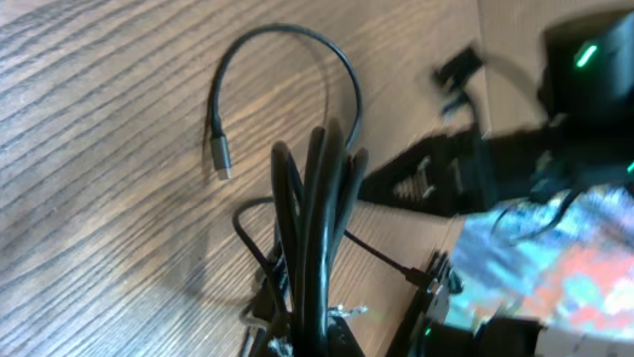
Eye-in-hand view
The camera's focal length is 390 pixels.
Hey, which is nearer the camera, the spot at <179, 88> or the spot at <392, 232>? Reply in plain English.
The spot at <179, 88>, by the look of it.
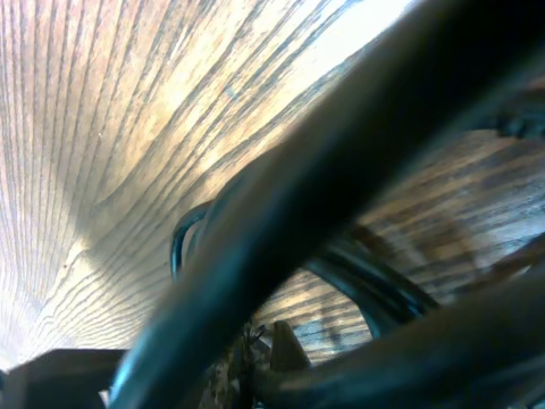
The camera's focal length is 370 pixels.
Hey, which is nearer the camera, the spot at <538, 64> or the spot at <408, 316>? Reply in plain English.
The spot at <538, 64>, by the look of it.
